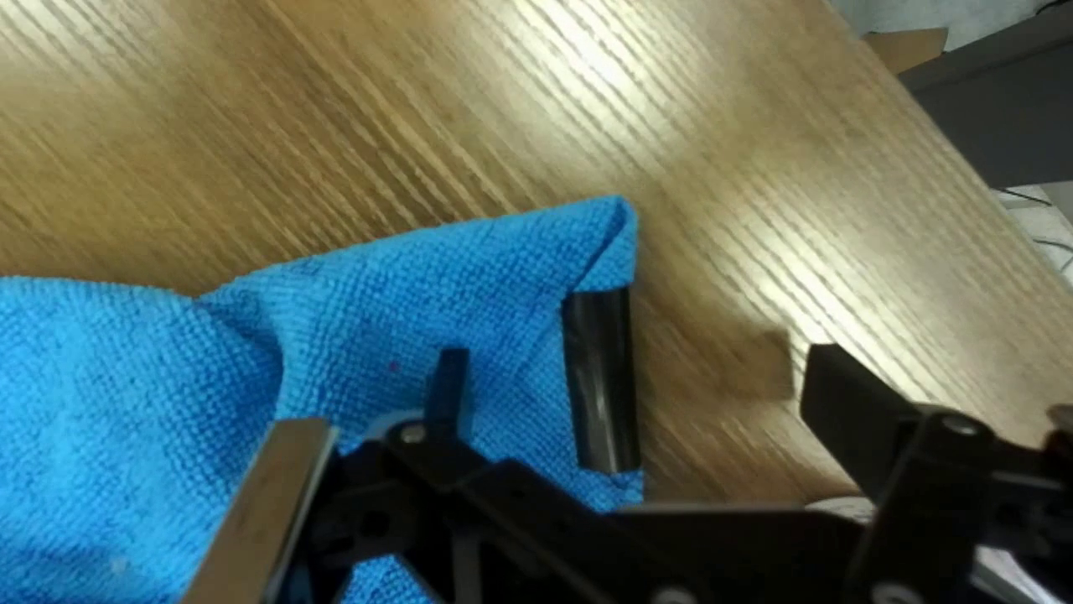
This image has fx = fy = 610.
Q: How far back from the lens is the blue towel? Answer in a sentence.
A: The camera is 0.136 m from the blue towel.
